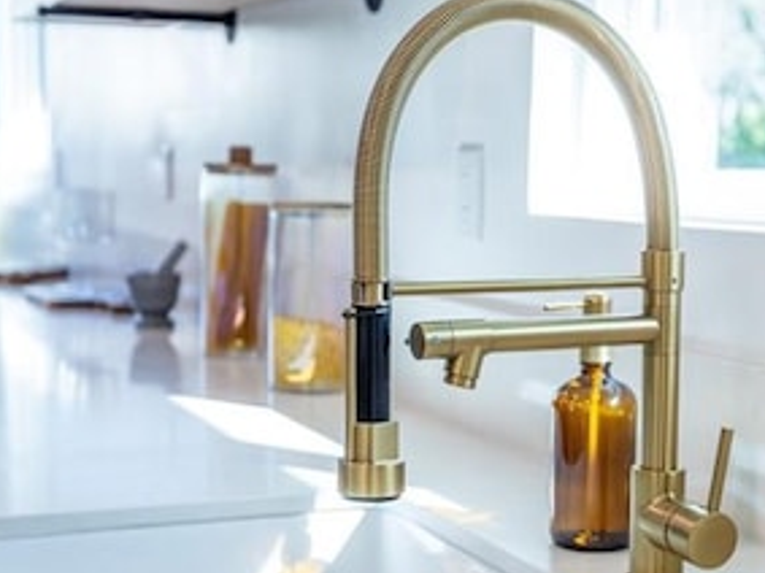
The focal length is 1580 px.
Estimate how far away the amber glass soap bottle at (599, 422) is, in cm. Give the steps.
Opposite edges: (597, 293), (592, 551)
Physical size ≈ 22.0 cm
Size in the image = sqrt((597 - 592)^2 + (551 - 293)^2) = 258 px
Distance from the camera = focal length * physical size / size in the image = 1580 * 22.0 / 258 = 134.7 cm
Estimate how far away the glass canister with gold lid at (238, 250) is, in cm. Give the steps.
Opposite edges: (238, 145), (238, 352)
Physical size ≈ 33.4 cm
Size in the image = 352 - 145 = 207 px
Distance from the camera = focal length * physical size / size in the image = 1580 * 33.4 / 207 = 254.9 cm
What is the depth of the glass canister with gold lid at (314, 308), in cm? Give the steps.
Opposite edges: (308, 201), (308, 393)
Physical size ≈ 26.1 cm
Size in the image = 393 - 201 = 192 px
Distance from the camera = focal length * physical size / size in the image = 1580 * 26.1 / 192 = 214.8 cm
